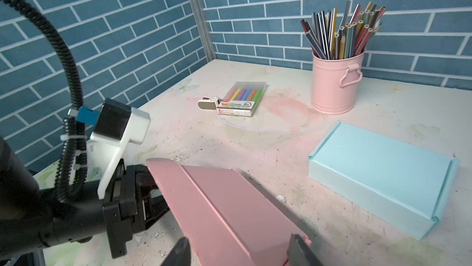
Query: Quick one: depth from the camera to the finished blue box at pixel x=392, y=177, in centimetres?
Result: Approximately 25 cm.
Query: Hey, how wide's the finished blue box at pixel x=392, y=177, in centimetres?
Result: I'd put it at 11 cm.
